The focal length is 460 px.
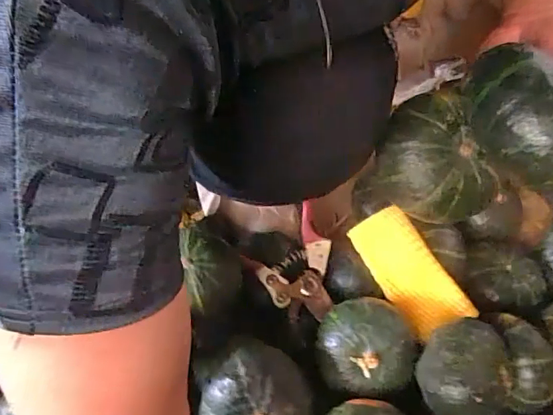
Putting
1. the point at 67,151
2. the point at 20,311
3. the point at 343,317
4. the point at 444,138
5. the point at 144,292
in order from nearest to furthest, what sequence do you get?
the point at 67,151
the point at 20,311
the point at 144,292
the point at 444,138
the point at 343,317

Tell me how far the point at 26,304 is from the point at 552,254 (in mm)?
550

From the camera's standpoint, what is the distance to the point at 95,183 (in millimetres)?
158

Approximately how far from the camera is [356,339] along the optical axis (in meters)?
0.411

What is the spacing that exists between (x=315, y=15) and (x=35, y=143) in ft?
0.400

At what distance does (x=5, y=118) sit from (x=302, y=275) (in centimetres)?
39.3

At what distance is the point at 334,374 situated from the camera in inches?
16.37

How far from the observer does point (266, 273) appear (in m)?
0.494

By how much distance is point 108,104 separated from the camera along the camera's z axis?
5.74 inches

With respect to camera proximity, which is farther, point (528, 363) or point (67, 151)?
point (528, 363)

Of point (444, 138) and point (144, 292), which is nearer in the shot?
point (144, 292)

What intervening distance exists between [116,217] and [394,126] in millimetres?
221

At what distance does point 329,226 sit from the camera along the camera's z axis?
61.2 cm

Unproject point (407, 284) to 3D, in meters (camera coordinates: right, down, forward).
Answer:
(0.135, 0.079, 0.473)

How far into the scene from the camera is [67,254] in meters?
0.167

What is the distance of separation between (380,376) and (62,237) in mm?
328

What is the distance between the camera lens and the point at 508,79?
260mm

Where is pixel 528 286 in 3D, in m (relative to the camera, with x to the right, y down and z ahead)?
(0.276, 0.087, 0.501)

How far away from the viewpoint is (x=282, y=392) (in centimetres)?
37.6

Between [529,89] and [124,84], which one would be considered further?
[529,89]

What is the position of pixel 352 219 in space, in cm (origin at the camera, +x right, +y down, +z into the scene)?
(9.9, 1.6, 59.8)

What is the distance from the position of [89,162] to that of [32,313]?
66 mm

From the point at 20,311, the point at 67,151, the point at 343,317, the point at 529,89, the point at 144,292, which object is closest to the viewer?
the point at 67,151
